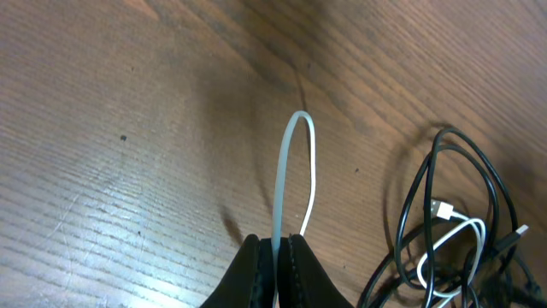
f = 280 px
Estimate how far from the lens the spot at (164, 186) is.
Answer:
7.3 inches
Which is closer: the spot at (288, 146), the spot at (405, 128)?
Answer:
the spot at (288, 146)
Tell me the distance from the viewpoint to the table at (102, 128).
Answer:
6.8 inches
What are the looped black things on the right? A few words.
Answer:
Tangled cables.
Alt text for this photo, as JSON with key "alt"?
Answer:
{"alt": "A black gripper over a brown wooden surface, with a thin white cord looping up from it and a tangle of black and white cables to the right."}
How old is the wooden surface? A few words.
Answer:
Can't tell from the photo.
